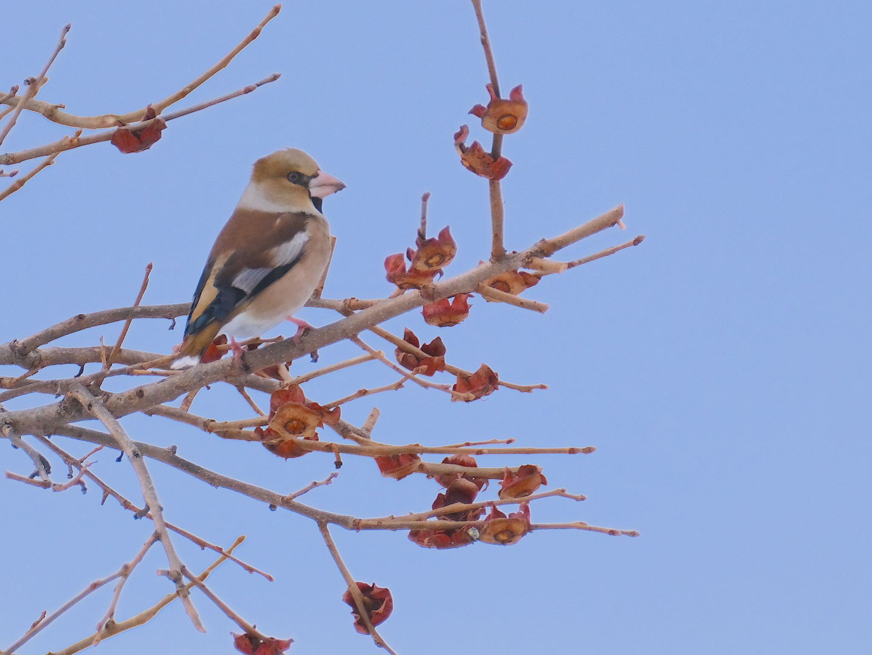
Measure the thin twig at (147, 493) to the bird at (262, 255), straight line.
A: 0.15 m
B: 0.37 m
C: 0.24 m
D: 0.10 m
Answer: C
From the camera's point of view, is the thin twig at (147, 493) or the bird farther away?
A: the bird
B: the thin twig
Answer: A
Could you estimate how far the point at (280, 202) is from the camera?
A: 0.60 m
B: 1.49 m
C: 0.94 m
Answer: C
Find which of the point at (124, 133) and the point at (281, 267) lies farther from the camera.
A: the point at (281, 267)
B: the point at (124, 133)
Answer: A
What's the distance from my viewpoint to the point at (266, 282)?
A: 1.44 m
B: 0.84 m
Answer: B
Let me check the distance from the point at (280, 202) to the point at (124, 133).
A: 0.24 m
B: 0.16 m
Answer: A
